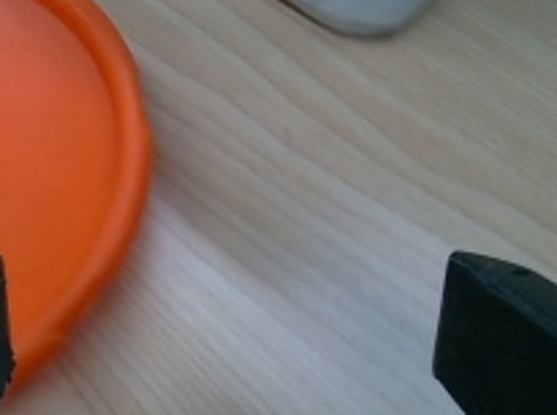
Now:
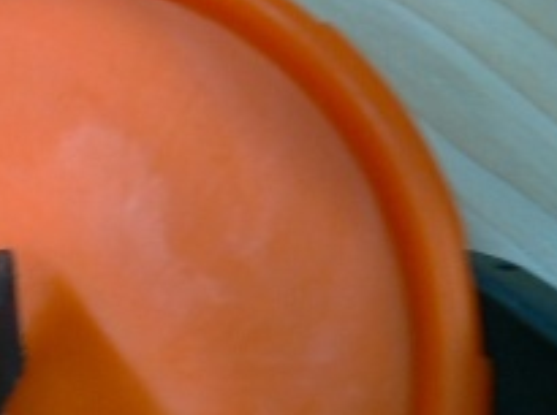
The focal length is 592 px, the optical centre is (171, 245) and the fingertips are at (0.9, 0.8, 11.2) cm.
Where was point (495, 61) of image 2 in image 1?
[194, 18]
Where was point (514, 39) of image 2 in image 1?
[205, 6]
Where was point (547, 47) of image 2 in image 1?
[224, 9]
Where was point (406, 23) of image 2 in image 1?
[143, 0]
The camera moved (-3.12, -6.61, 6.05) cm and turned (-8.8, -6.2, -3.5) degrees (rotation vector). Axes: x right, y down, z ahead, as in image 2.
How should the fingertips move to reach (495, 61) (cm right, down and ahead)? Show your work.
Match in image 1: (194, 18)
Lens distortion: small
Without the rotation = (194, 18) rotated by (8.8, 6.2, 3.5) degrees = (281, -93)
Disparity in x = 281 − 495 = -214 px
Pixels from centre = 281 − 171 = 110 px
Depth = (focal length × move right − pixels from centre × move ahead) / disparity = (592 × (-3.12) − 110 × 6.05) / (-214) = (-1847.04 − 665.5) / (-214) = -2512.54 / (-214) = 11.7 cm
Right of the camera = (x − centre x) × depth / focal length = (495 − 171) × 11.7 / 592 = 6.4 cm
Down from the camera = (y − centre y) × depth / focal length = (61 − 245) × 11.7 / 592 = -3.6 cm
From the fingertips = (right, down, depth) − fingertips = (6.4, -3.6, 11.7) − (0.9, 0.8, 11.2) = (5.5, -4.4, 0.5) cm
Would the fingertips close on that exact spot? no
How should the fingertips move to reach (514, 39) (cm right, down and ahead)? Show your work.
Match in image 1: (205, 6)
Lens distortion: small
Without the rotation = (205, 6) rotated by (8.8, 6.2, 3.5) degrees = (294, -107)
Disparity in x = 294 − 514 = -220 px
Pixels from centre = 294 − 171 = 123 px
Depth = (focal length × move right − pixels from centre × move ahead) / disparity = (592 × (-3.12) − 123 × 6.05) / (-220) = (-1847.04 − 744.15) / (-220) = -2591.19 / (-220) = 11.8 cm
Right of the camera = (x − centre x) × depth / focal length = (514 − 171) × 11.8 / 592 = 6.8 cm
Down from the camera = (y − centre y) × depth / focal length = (39 − 245) × 11.8 / 592 = -4.1 cm
From the fingertips = (right, down, depth) − fingertips = (6.8, -4.1, 11.8) − (0.9, 0.8, 11.2) = (5.9, -4.9, 0.6) cm
Would the fingertips close on that exact spot? no
